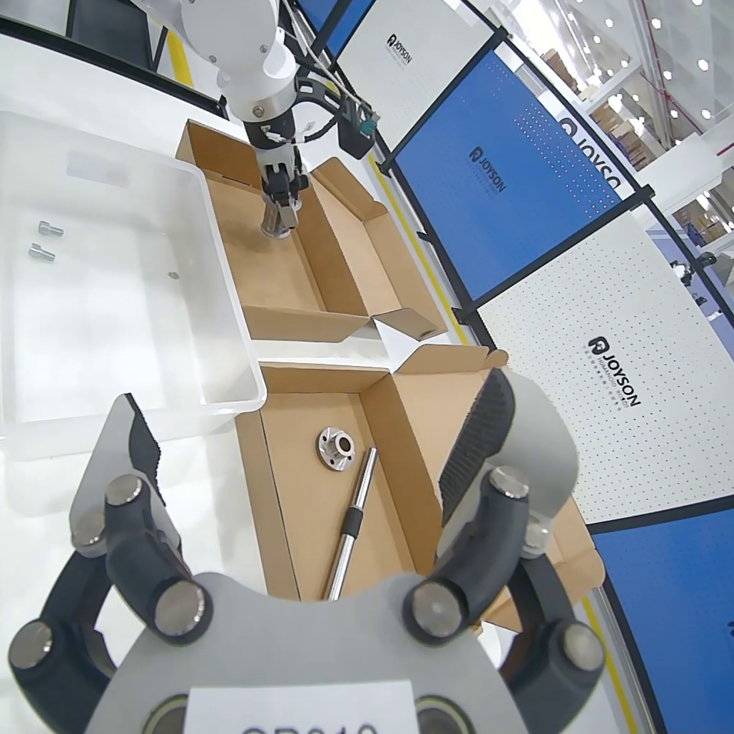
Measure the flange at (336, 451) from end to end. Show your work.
Physical span ≈ 5.1 cm
Endpoints: (336, 428), (336, 471)
Apparent span = 471 - 428 = 43 px
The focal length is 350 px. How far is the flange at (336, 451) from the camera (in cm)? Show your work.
Distance = focal length * physical span / apparent span = 350 * 5.1 / 43 = 41.5 cm
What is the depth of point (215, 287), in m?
0.346
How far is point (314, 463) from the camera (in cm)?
39.9
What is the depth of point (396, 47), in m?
2.333
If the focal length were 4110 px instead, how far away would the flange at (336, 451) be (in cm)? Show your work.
Distance = focal length * physical span / apparent span = 4110 * 5.1 / 43 = 487.5 cm
